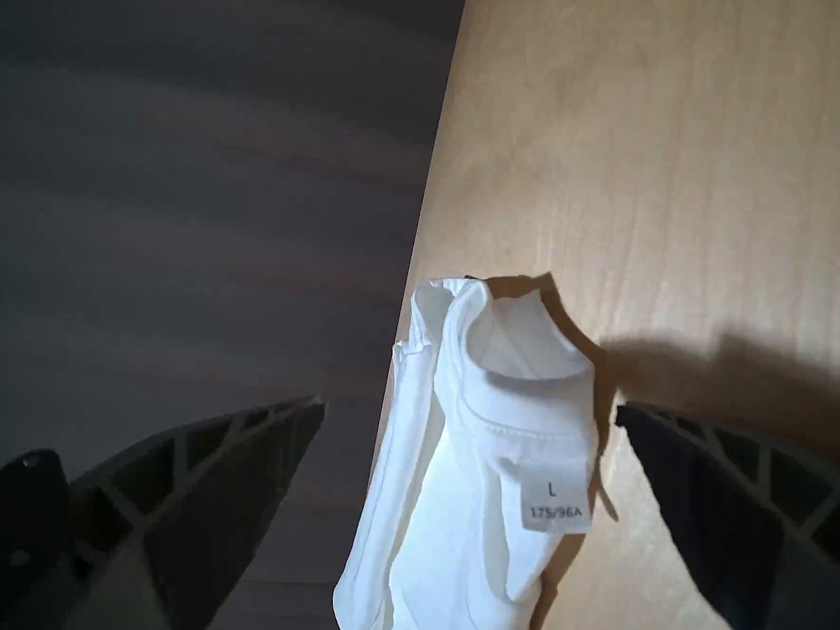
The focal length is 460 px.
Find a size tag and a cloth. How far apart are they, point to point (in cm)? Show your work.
Size tag: at (552, 490), depth ≈ 14.1 cm
Cloth: at (493, 392), depth ≈ 14.8 cm
Offset across the image ≈ 3.5 cm
Depth offset = 14.8 - 14.1 = 0.7 cm
Total distance = √(offset across the image² + depth offset²) = √(3.5² + 0.7²) = 3.6 cm
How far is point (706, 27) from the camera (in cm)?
12.9
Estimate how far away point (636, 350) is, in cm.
13.7
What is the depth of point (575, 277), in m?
0.174
